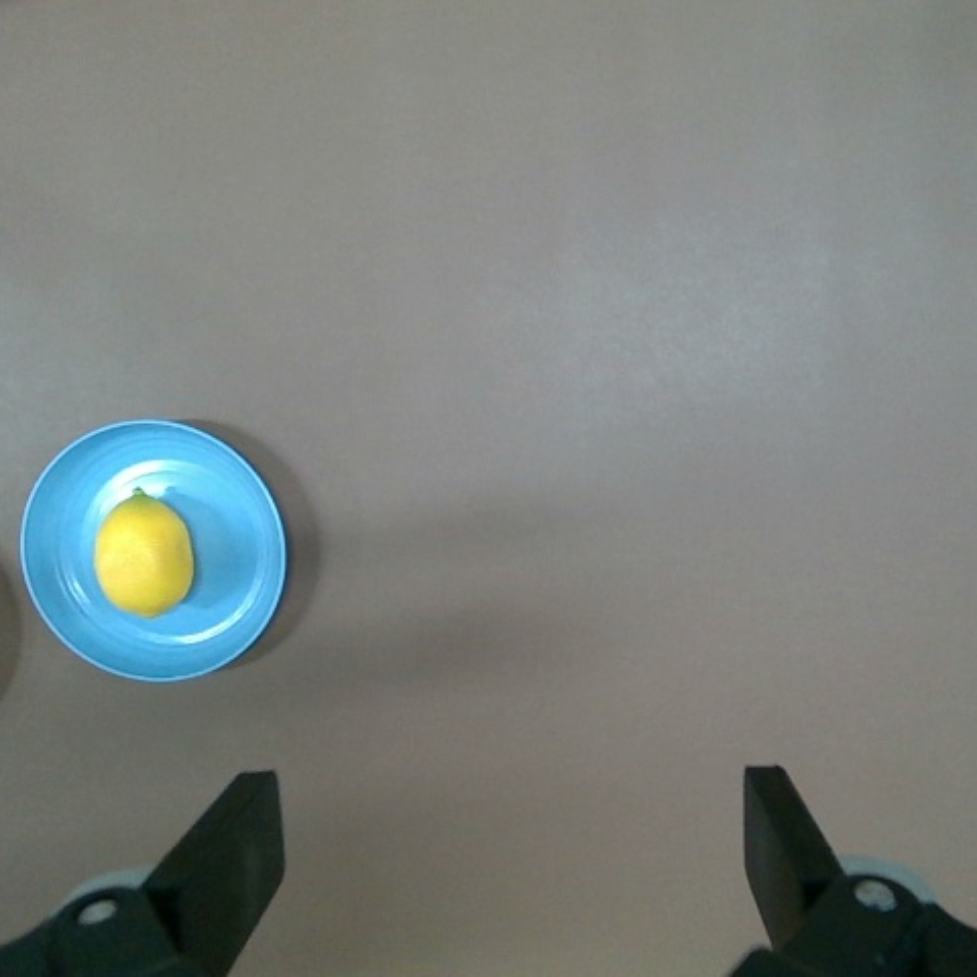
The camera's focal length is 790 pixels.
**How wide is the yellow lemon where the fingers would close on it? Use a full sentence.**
From the image, the width of the yellow lemon is estimated at 76mm.

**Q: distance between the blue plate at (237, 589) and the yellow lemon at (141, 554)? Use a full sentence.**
The distance from the blue plate to the yellow lemon is 77mm.

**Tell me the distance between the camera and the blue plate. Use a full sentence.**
The blue plate has a depth from the camera of 601mm.

